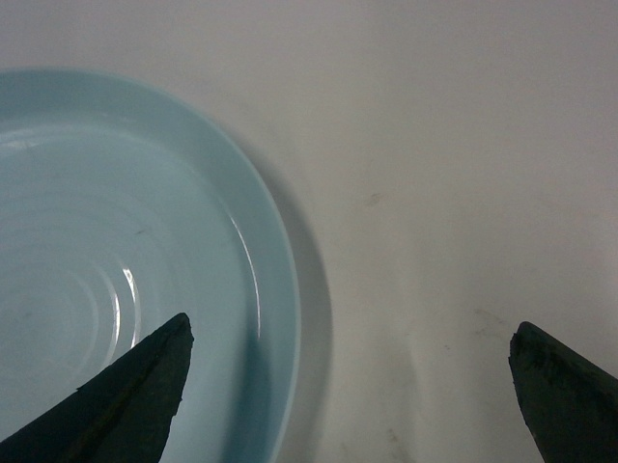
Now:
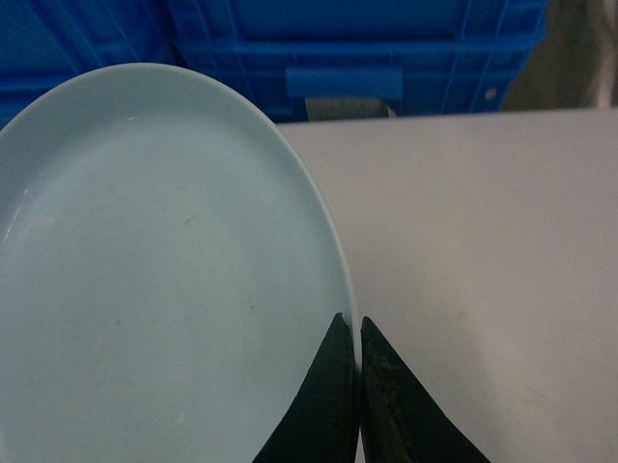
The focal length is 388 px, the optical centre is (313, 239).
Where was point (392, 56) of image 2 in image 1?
out of view
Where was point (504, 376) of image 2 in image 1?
[422, 305]
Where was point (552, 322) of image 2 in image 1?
[497, 214]
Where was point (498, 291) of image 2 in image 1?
[416, 171]
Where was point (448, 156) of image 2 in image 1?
out of view
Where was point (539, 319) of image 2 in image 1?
[477, 211]
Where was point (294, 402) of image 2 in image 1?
on the gripper
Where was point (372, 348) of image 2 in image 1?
on the gripper
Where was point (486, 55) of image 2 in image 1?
out of view
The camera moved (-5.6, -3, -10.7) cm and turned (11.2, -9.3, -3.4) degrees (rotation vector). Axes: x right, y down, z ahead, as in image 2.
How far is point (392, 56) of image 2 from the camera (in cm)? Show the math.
Same point in image 1: out of view, so can't triangulate
Depth: about 33.1 cm
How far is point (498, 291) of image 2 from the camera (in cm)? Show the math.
Same point in image 1: (416, 171)
Lens distortion: small
Corrected for the turn = (416, 171) rotated by (-11.2, 9.3, 3.4) degrees = (487, 254)
Shift in y = 254 - 291 = -37 px
Pixels from centre = 254 - 239 = 15 px
Depth = (focal length * move down - pixels from centre * move ahead) / shift = (388 * (-3) - 15 * (-10.7)) / (-37) = (-1164 - (-160.5)) / (-37) = -1003.5 / (-37) = 27.1 cm
